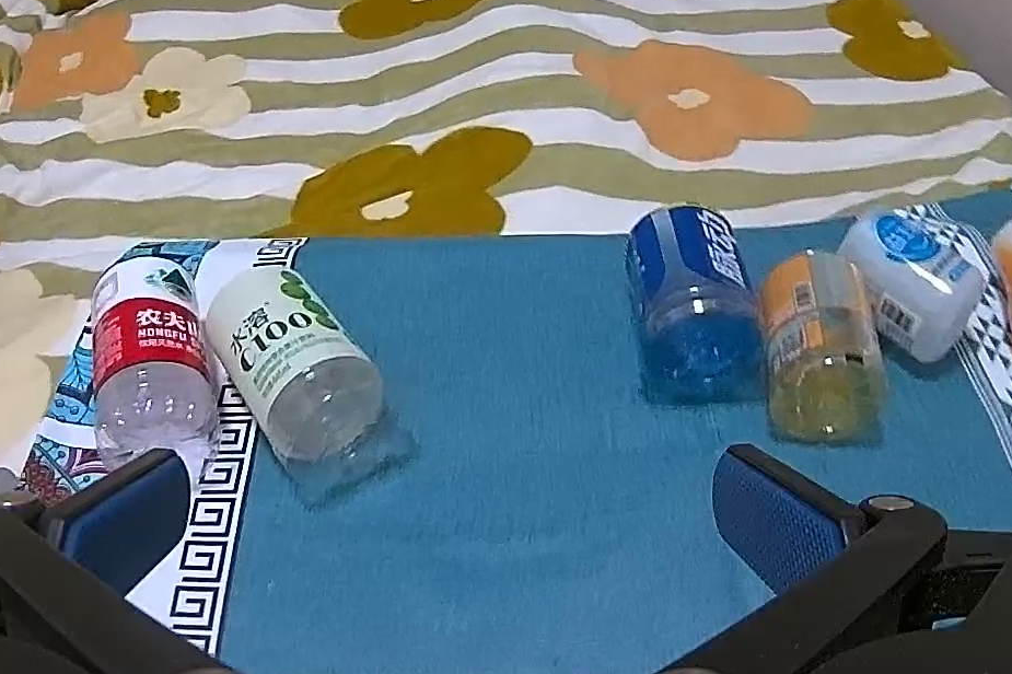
If a printed copy of the photo were rotated by 180 degrees once, where would the blue bottle seen at (695, 303) be, left or right? -> left
Moving the blue bottle seen at (695, 303) only sideways to close the gap with the white bottle seen at (148, 338), does it go left or right? -> left
To approach the white bottle seen at (148, 338), should a gripper at the image's centre head left or right in the picture? -> left
